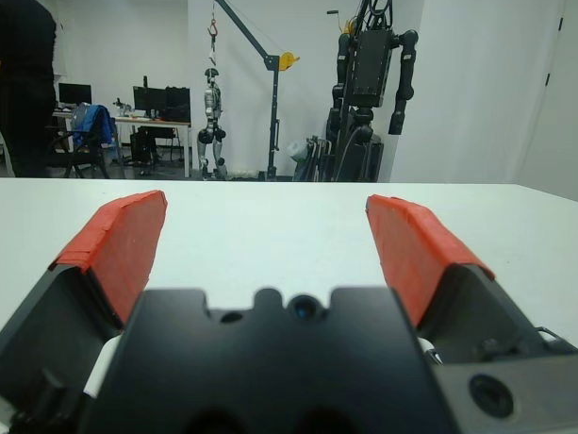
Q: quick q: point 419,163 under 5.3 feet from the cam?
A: no
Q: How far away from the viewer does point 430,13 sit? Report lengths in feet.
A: 8.0
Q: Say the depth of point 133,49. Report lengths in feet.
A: 11.4
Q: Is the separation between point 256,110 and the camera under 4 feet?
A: no
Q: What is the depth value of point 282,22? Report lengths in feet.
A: 9.0
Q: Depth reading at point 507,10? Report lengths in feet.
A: 8.1
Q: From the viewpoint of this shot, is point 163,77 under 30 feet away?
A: yes
